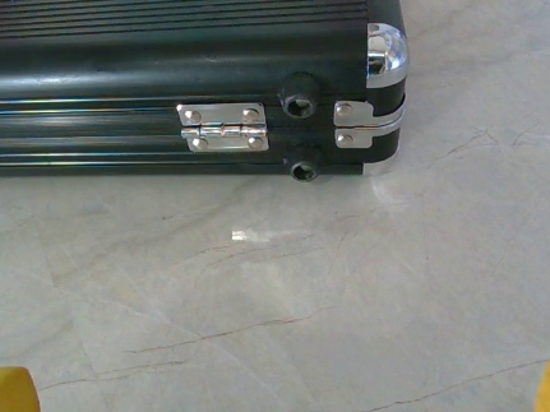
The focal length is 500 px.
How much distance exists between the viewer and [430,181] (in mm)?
209

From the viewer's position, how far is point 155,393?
0.16 metres

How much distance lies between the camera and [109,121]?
0.19 metres

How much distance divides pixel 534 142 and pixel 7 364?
22.8cm

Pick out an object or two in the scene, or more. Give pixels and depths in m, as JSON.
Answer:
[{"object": "large black rectangular case", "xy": [132, 10], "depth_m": 0.186}]

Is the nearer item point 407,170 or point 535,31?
point 407,170

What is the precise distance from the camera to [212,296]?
184 mm

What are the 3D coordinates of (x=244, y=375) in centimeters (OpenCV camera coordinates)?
(-1.0, 5.6, 16.5)

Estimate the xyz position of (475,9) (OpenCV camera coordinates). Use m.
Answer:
(0.116, -0.114, 0.288)

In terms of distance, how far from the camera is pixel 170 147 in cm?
19.8

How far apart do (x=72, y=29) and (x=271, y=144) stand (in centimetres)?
8.4

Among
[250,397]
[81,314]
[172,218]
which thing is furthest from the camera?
[172,218]

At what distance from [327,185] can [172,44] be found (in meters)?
0.09

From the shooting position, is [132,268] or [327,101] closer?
[327,101]

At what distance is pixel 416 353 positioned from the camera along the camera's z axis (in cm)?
16.4

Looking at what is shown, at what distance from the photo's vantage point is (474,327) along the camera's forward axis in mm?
168

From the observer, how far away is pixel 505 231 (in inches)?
7.52

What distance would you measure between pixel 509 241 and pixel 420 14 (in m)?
0.16
